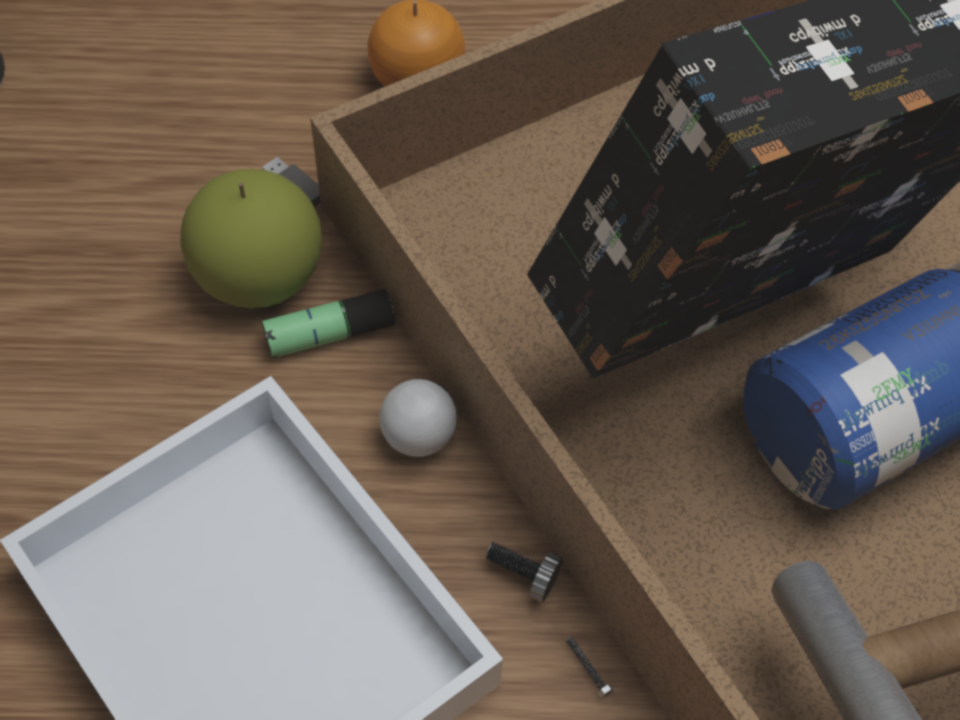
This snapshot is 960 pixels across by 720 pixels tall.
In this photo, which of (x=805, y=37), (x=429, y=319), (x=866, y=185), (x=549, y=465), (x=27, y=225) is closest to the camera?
(x=805, y=37)

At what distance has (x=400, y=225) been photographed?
0.71 meters

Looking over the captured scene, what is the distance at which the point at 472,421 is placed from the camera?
72.2 centimetres

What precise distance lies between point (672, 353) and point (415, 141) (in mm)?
195

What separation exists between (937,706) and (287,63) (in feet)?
1.77

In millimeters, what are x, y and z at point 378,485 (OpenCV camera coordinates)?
(-53, 65, 708)

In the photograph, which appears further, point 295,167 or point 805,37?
point 295,167

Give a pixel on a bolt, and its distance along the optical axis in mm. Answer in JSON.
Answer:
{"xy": [589, 668], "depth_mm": 650}

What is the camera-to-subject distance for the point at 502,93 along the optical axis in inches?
31.77

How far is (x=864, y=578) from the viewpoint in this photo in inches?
26.78

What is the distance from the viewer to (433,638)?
0.66 meters

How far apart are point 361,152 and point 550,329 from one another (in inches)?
5.84

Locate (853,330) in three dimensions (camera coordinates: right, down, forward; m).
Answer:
(0.182, -0.014, 0.667)

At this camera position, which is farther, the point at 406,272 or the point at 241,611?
the point at 406,272

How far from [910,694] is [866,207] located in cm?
23.1

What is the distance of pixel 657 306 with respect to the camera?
0.59 meters

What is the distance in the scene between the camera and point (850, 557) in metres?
0.69

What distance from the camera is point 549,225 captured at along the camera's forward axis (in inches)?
31.52
